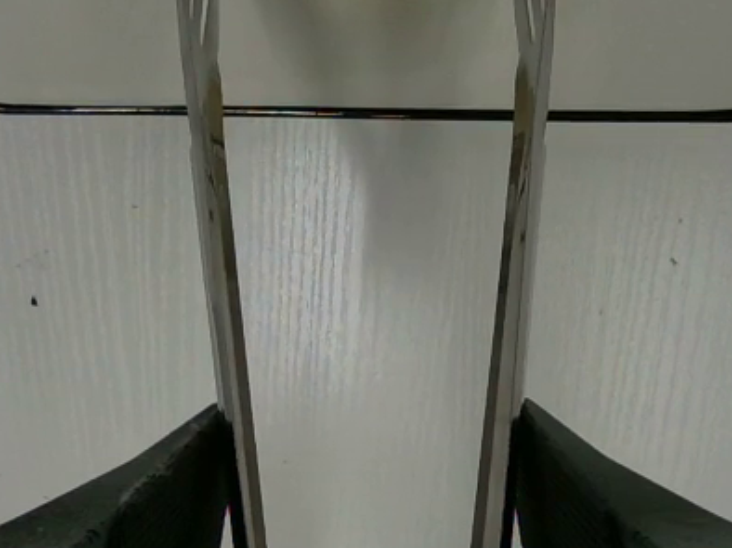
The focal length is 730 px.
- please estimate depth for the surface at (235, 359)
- The estimated depth of the surface at (235, 359) from the camera is 249 mm.
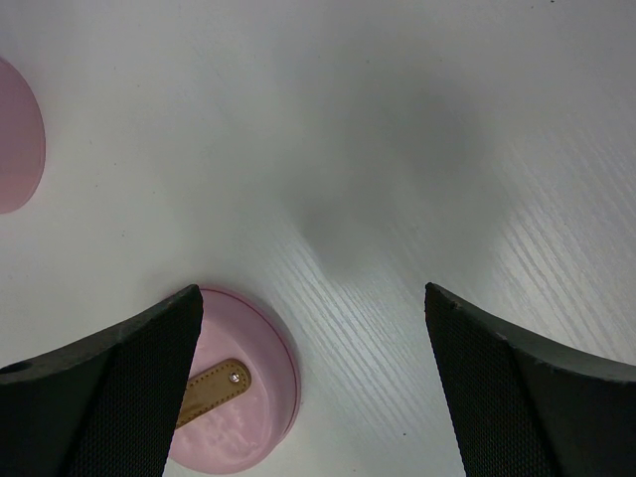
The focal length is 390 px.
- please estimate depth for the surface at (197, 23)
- The estimated depth of the surface at (197, 23) from the camera is 200 mm.
